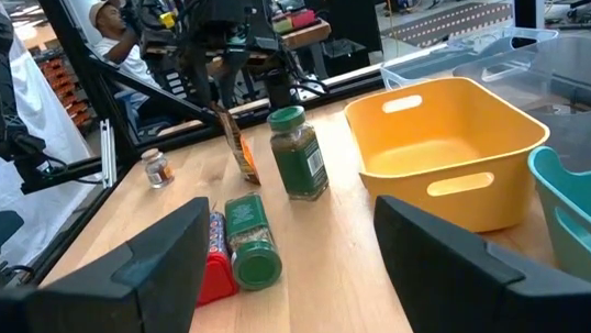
Counting pixel columns from the left edge, does the small labelled jar at x=158, y=170 sit in a higher-numbered column than the green-capped jar at x=256, y=261? -> no
Would it be accurate to say the small labelled jar at x=158, y=170 is farther from the camera than the green-capped jar at x=256, y=261? -> yes
Would a line sliding down from the top of the photo reach the small labelled jar at x=158, y=170 before the green-capped jar at x=256, y=261? -> yes
If the photo were cut along a vertical line running between the green-capped jar at x=256, y=261 and the small labelled jar at x=158, y=170, which piece would hold the green-capped jar at x=256, y=261, the left or right one? -> right
If the photo is revealed on screen with an upward wipe, which of the small labelled jar at x=158, y=170 or the green-capped jar at x=256, y=261 shows up first? -> the green-capped jar
